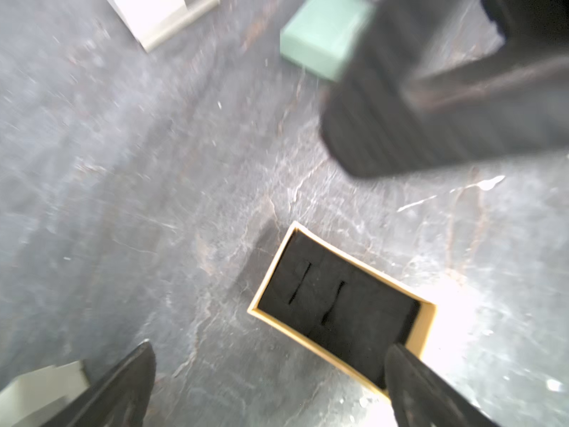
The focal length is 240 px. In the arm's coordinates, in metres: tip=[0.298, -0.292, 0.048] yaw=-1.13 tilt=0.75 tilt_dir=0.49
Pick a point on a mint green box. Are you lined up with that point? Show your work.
Mint green box: at (320, 36)
Where the gripper would land, going straight down: (275, 331)
Error right in the picture: about 0.033 m
Error up in the picture: about 0.175 m
Picture right, in the arm's axes = (cos(yaw), sin(yaw)) = (cos(-1.13), sin(-1.13)) = (0.427, -0.904)
Picture up, in the arm's axes = (-sin(yaw), cos(yaw)) = (0.904, 0.427)
Move = error right * picture right + error up * picture up = 0.033 * (0.427, -0.904) + 0.175 * (0.904, 0.427) = (0.172, 0.045) m
Target = tip + move = (0.298, -0.292) + (0.172, 0.045) = (0.470, -0.247) m
Length of the move = sqrt(0.172^2 + 0.045^2) = 0.178 m
Lined up (within 0.02 m)? 0.178 >= 0.02, so no
